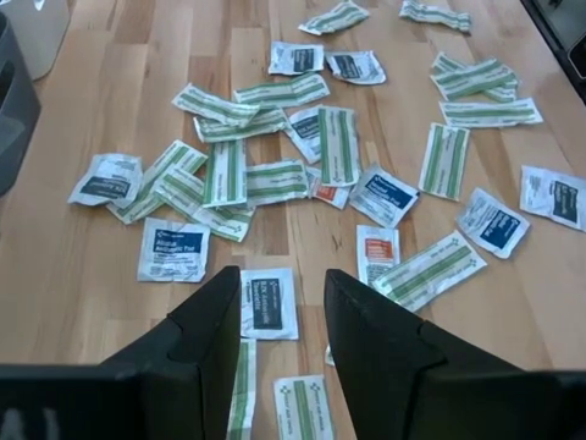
- In this wrist photo, which way must the white packet located at column 491, row 224 be shifted sideways to sit at the horizontal centre?
A) left
B) right
- A
- Which way along the image's horizontal axis does the green-and-white bandage strip located at column 233, row 114 need to go to meet the white packet located at column 491, row 224? Choose left or right.
A) left
B) right
- B
- Within the camera frame, is the white packet located at column 491, row 224 situated up or down from the green-and-white bandage strip located at column 233, row 114?
A) down
B) up
- A
